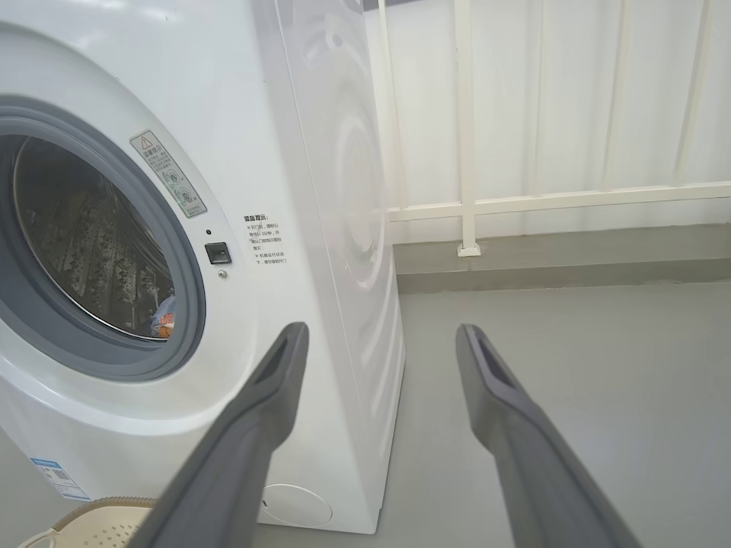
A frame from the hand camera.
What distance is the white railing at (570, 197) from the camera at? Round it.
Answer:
117 cm
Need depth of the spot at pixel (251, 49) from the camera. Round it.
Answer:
27 cm
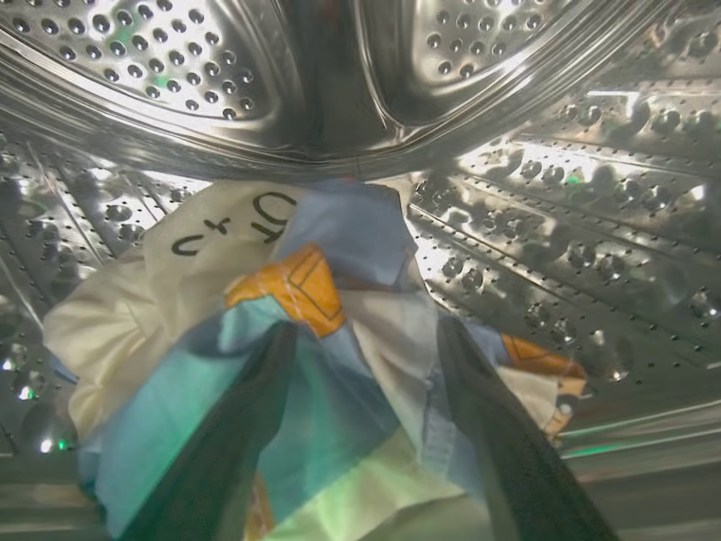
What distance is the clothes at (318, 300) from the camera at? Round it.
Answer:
11 cm
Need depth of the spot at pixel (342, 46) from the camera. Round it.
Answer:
23 cm
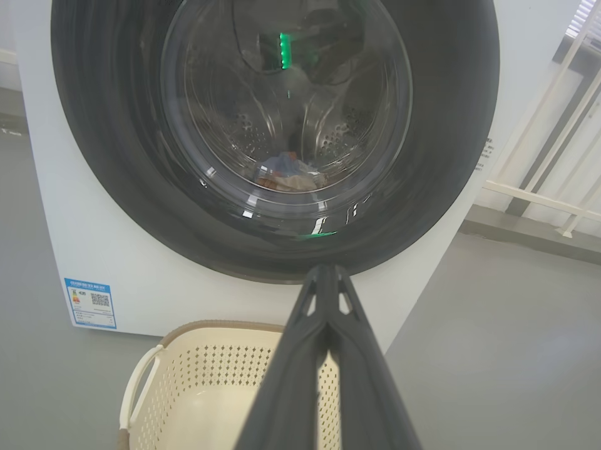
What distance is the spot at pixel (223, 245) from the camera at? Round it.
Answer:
44 cm
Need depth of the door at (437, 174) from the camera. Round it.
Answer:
39 cm
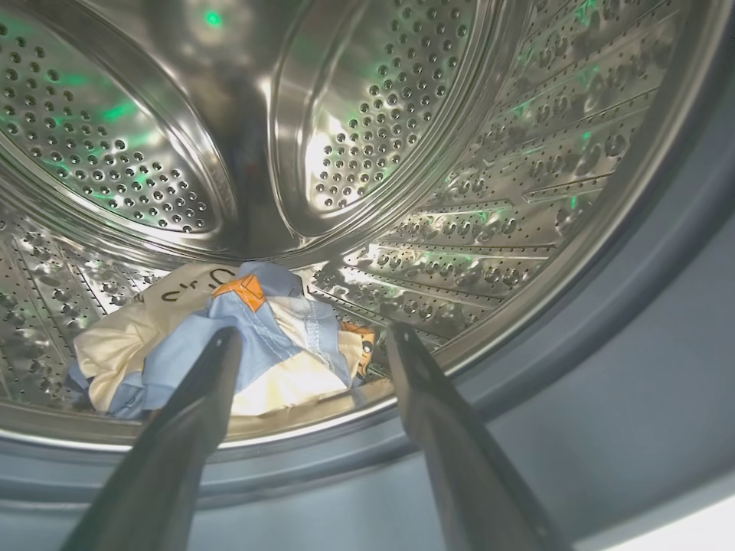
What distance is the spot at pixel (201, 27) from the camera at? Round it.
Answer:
30 cm
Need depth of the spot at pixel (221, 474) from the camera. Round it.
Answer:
19 cm
